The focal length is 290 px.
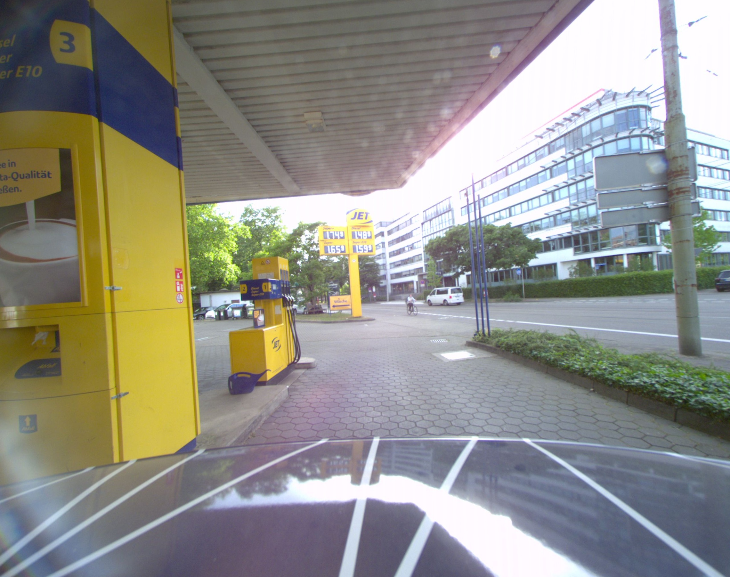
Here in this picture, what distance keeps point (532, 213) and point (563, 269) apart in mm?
8881

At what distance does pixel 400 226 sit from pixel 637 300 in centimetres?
5955

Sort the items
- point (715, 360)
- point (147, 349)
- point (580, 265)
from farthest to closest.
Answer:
point (580, 265) → point (715, 360) → point (147, 349)

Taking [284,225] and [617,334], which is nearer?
[617,334]

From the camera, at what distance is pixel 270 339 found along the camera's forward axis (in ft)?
16.6

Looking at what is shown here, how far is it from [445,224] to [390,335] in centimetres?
4896

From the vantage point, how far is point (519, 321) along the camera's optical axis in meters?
14.3

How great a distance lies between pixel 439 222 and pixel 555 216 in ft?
80.7

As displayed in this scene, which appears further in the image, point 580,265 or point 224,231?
point 224,231

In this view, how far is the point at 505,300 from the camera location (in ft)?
98.1

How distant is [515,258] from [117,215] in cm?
3147

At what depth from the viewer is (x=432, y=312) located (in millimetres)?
24595

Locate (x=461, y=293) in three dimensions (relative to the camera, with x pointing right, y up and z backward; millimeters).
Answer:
(9836, -535, -28826)

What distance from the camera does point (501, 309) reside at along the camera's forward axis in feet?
70.5

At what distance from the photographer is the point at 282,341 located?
5759 millimetres

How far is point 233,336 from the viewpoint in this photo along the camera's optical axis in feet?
52.9

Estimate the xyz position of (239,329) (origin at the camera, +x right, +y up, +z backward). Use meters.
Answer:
(-7.87, -2.63, -18.87)

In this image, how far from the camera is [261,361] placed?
4671 millimetres

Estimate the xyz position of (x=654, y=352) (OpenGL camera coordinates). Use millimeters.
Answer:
(7131, -1572, -6830)

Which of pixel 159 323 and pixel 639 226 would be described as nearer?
pixel 159 323

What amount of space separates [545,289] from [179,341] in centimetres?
3367

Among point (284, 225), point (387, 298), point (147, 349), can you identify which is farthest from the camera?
point (387, 298)

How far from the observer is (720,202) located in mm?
40316
